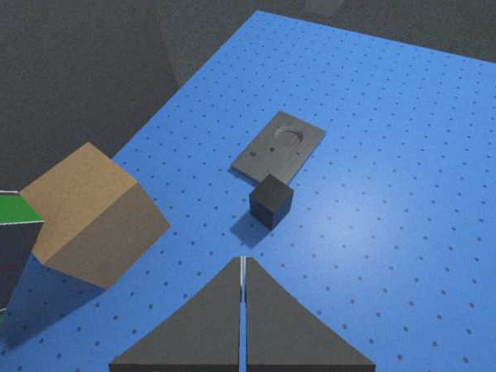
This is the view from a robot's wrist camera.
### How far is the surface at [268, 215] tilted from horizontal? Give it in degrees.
90

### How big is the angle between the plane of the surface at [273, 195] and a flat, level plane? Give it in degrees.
0

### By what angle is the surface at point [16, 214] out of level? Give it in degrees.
56

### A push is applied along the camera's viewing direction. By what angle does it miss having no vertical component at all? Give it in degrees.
59

